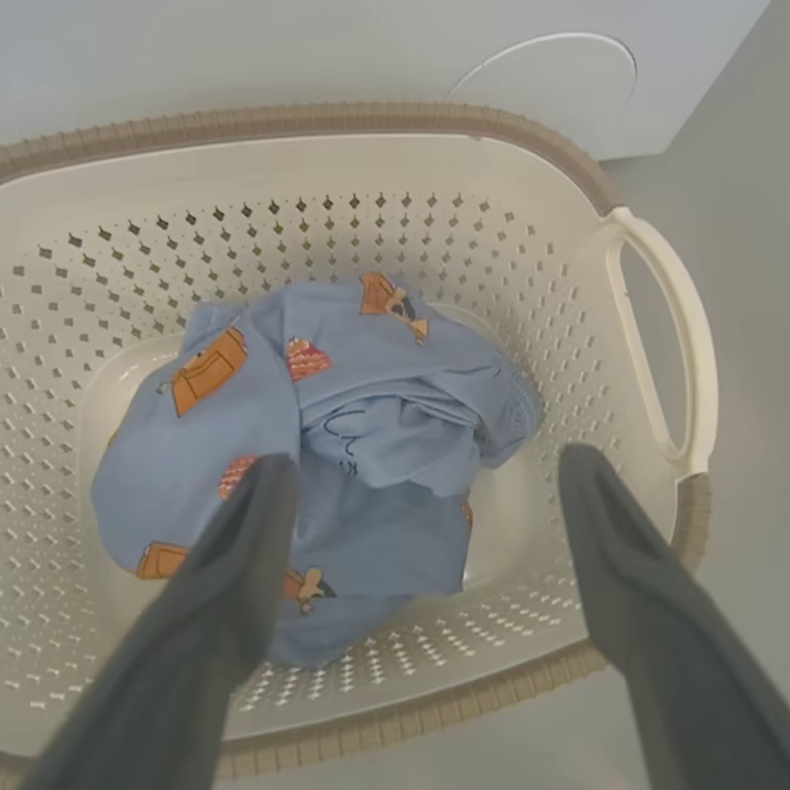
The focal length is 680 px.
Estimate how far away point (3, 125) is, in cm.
26.3
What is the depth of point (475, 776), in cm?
30.7
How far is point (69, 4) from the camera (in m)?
0.220
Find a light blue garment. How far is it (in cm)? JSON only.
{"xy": [402, 410], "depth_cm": 25.7}
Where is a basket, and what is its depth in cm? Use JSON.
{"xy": [47, 262], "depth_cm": 27.4}
